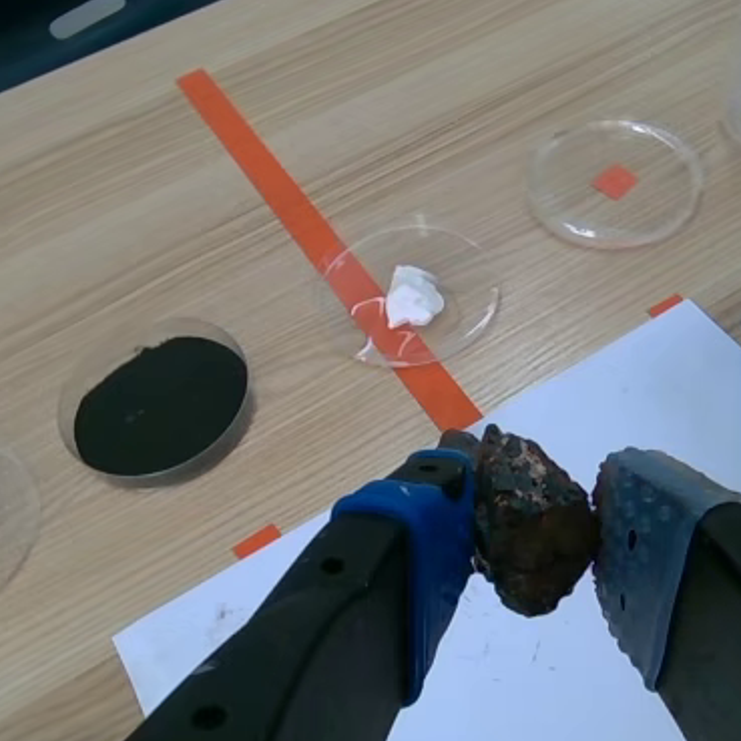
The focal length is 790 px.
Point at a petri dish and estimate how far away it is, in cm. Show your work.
Location: (615, 183)
Edge pixels: (529, 184), (701, 184)
Size in the image = 701 - 529 = 172 px
Real size ≈ 9.0 cm
Distance from the camera = focal length · real size / size in the image = 790 · 9.0 / 172 = 41.3 cm
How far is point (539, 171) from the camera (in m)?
0.423
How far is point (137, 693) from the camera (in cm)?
30.0
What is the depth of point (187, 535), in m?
0.333
